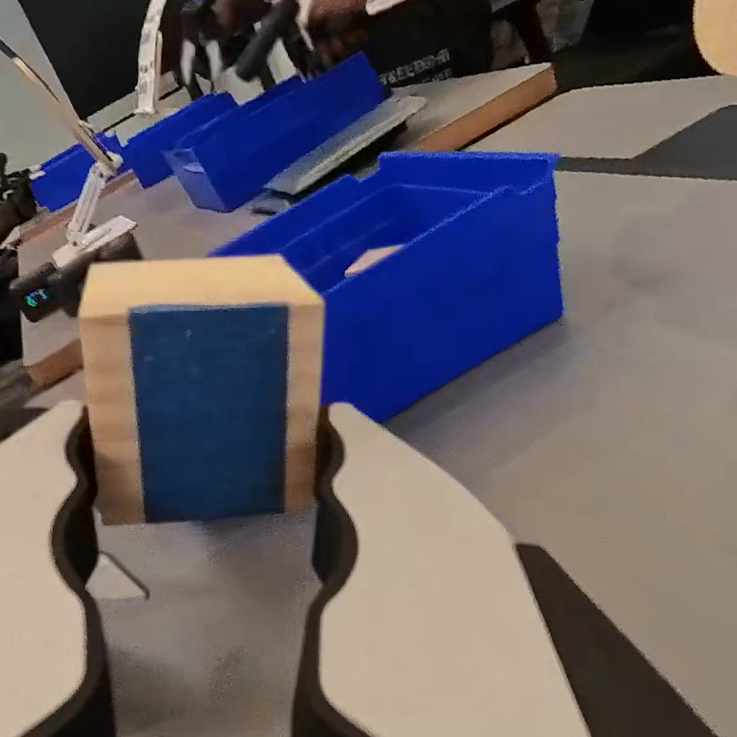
Q1. Give me the difference in range between the open blue plastic bin at x=441, y=279 and the flat grey counter at x=729, y=577, the first being farther. Give it in centimetres.
A1. 14.9 centimeters more distance.

Q2. Give me the difference in range between the spot at pixel x=458, y=162 and the spot at pixel x=191, y=525, the first being farther. Give it in centimetres.
A2. 10.2 centimeters more distance.

Q3. Give me the difference in range between the spot at pixel x=29, y=49 and the spot at pixel x=648, y=518, the first being farther. Give it in centimetres.
A3. 393.0 centimeters more distance.

